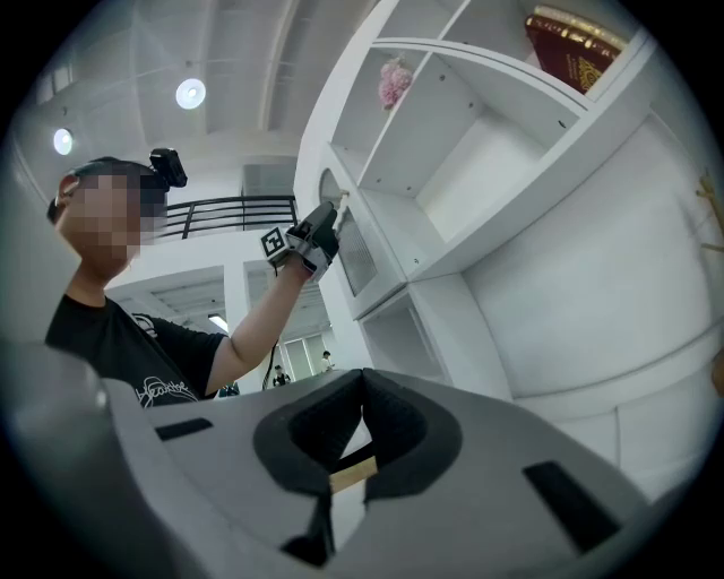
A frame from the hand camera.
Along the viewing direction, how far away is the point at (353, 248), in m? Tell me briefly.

Seen from the camera, the point at (353, 248) lies at a depth of 0.527m.

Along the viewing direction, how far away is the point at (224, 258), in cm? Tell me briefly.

The distance between the lens and the point at (224, 258) is 154.2cm.

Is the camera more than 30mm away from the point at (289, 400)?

yes

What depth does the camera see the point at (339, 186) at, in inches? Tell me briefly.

The z-distance from the camera to the point at (339, 186) is 19.9in.

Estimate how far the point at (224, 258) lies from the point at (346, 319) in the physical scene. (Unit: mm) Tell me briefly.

Between the point at (346, 319) and the point at (224, 258), the distance is 1494mm.

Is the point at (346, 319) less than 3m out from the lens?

yes

